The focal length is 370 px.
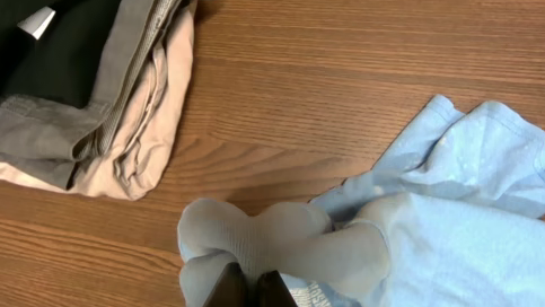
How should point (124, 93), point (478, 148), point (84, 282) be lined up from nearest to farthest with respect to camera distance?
1. point (124, 93)
2. point (478, 148)
3. point (84, 282)

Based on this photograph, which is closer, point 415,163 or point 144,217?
point 415,163

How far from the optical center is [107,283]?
375 millimetres

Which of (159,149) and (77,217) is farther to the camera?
(77,217)

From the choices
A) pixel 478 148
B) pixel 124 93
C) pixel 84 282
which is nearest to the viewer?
pixel 124 93

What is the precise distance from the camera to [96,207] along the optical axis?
15.38 inches

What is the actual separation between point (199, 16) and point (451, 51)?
27.1 centimetres

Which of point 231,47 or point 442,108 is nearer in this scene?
point 442,108

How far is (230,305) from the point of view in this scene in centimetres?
7.0

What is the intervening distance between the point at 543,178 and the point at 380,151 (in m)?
0.138

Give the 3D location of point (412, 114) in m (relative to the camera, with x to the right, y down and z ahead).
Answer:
(0.137, -0.038, 0.367)

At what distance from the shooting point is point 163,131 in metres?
0.365

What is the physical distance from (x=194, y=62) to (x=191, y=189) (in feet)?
0.459

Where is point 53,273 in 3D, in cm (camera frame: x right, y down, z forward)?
(-23.8, 13.1, 38.4)

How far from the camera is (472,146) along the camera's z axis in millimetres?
349

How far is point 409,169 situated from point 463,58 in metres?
0.126

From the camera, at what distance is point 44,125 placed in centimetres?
29.6

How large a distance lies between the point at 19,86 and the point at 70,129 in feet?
0.187

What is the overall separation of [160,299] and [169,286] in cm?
1.6

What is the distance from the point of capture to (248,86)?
39.2cm

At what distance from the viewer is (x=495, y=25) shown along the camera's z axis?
1.215 ft

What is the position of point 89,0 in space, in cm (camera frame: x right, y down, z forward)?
(-14.9, -12.5, 29.0)

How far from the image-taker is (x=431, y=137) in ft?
1.165
